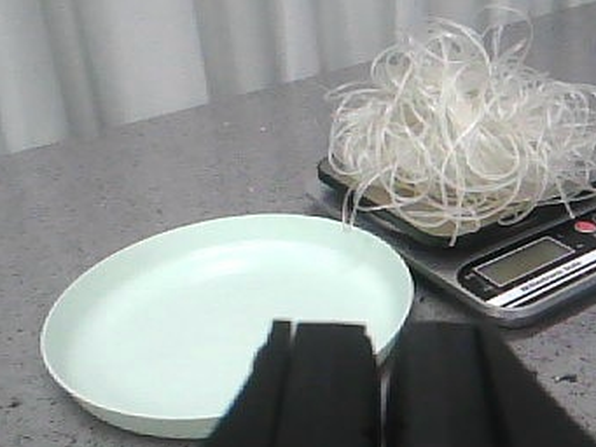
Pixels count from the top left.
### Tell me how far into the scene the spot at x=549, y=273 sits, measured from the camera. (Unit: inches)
16.9 inches

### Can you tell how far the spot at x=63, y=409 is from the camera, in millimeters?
417 millimeters

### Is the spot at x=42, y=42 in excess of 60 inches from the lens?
No

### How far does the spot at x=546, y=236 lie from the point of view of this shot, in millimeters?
461 millimeters

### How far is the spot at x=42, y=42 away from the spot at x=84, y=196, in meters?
0.166 meters

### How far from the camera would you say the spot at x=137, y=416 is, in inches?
14.7 inches

